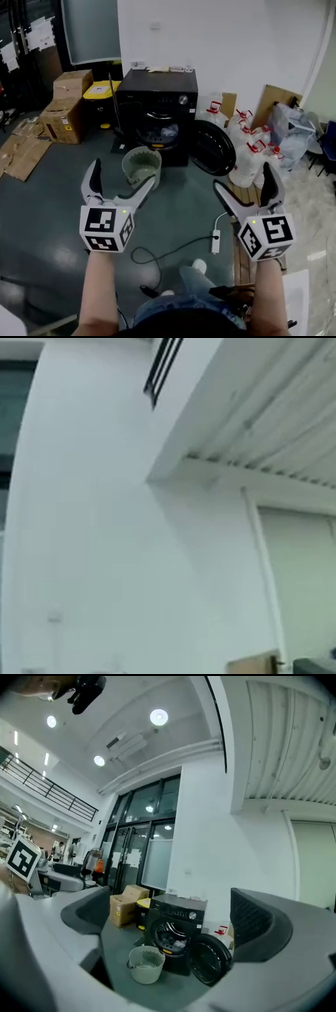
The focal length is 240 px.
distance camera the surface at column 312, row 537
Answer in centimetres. 307 centimetres
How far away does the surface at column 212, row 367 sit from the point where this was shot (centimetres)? 129 centimetres
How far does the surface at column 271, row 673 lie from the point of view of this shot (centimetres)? 178 centimetres
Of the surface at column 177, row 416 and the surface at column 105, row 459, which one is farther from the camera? the surface at column 105, row 459
